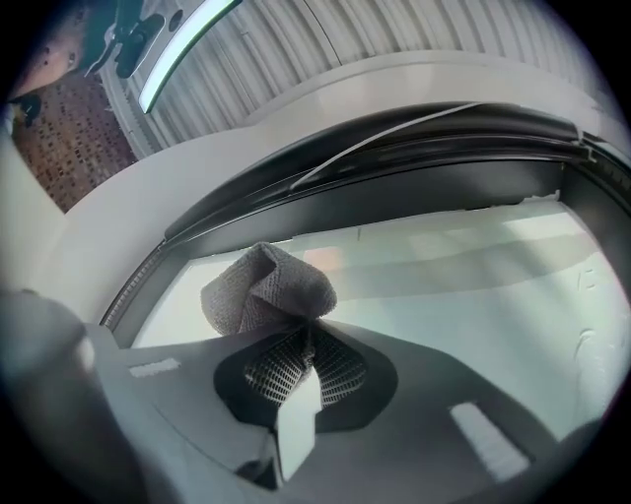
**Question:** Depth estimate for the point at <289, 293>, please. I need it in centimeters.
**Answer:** 9.7 cm

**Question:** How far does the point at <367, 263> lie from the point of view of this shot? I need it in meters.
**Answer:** 0.133 m

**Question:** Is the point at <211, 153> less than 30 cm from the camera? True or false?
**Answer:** False

